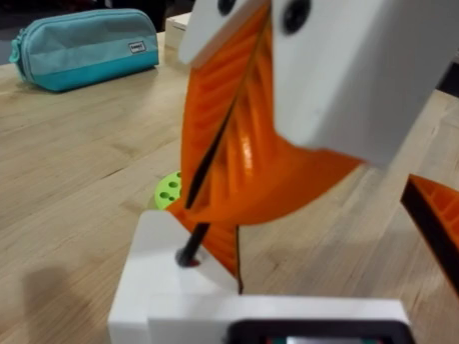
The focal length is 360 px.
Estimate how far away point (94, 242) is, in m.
0.34
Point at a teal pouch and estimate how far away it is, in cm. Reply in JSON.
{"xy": [89, 45], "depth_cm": 53.5}
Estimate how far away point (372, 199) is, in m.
0.46
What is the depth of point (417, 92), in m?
0.07
